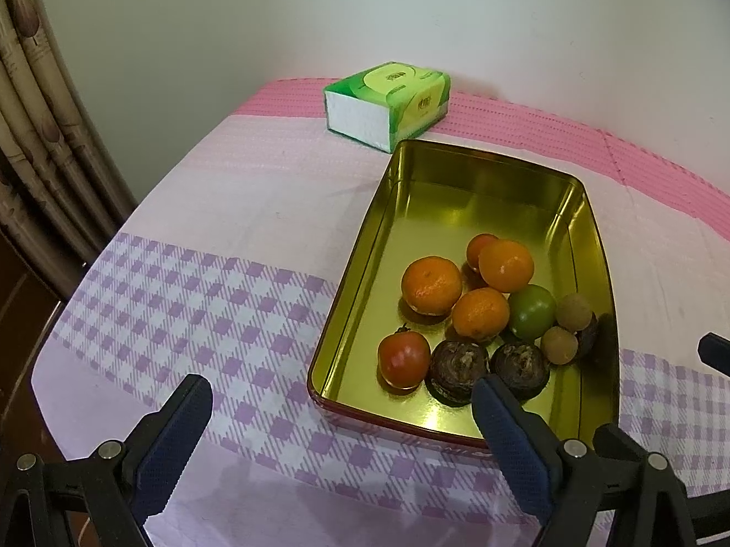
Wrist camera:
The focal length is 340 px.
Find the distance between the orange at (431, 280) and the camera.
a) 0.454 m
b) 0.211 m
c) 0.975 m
b)

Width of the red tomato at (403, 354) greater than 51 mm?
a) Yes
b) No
b)

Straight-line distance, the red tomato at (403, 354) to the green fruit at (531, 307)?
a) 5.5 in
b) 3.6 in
b)

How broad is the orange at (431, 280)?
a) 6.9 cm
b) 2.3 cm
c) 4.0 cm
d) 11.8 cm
c)

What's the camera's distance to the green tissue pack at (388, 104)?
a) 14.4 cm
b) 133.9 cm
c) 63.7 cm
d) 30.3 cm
d)

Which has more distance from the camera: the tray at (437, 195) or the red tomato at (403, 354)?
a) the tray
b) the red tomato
a)

